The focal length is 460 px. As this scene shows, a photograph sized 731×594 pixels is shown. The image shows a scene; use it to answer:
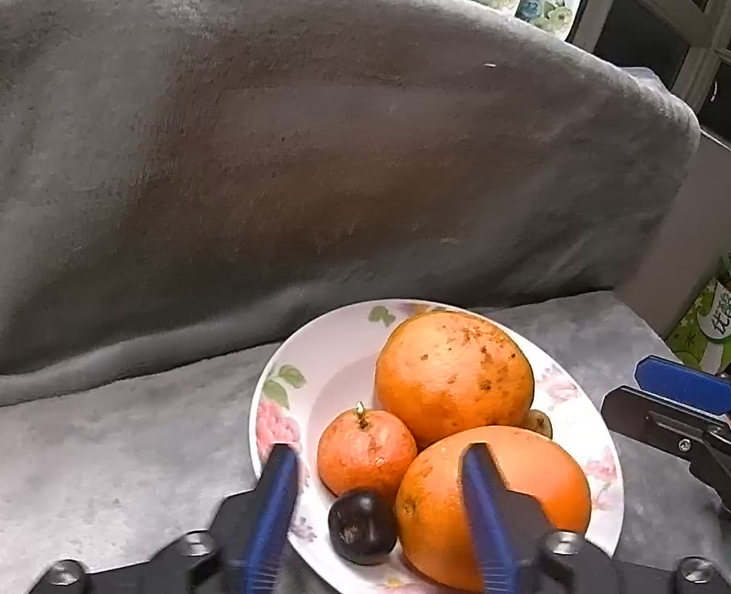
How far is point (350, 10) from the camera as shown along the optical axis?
0.526 feet

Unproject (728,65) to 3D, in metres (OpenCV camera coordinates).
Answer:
(1.426, -0.971, 1.249)

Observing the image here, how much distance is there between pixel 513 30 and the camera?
7.80 inches

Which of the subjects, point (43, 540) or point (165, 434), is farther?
point (165, 434)

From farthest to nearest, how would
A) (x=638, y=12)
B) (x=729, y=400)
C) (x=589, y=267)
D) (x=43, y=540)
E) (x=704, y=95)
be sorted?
(x=704, y=95), (x=638, y=12), (x=589, y=267), (x=729, y=400), (x=43, y=540)

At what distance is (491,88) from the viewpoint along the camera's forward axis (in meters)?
0.212

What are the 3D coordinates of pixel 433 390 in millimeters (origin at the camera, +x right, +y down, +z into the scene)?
(27, 38, 183)

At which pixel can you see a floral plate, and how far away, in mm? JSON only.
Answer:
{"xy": [277, 407], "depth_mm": 189}

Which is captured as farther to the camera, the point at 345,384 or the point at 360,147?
the point at 345,384

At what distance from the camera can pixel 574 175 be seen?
0.279 m

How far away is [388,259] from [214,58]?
153 millimetres

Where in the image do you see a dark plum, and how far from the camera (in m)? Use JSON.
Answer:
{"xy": [362, 525], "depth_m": 0.144}

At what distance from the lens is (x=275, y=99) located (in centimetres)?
16.8

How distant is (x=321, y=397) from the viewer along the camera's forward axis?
0.692 feet

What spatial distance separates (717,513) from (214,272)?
33.3 cm

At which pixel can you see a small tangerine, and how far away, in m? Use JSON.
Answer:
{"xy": [364, 452], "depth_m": 0.170}

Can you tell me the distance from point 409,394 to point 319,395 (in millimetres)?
46

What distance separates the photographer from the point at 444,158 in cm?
22.9

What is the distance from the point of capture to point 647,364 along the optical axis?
20.7cm

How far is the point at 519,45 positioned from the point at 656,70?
1675 millimetres
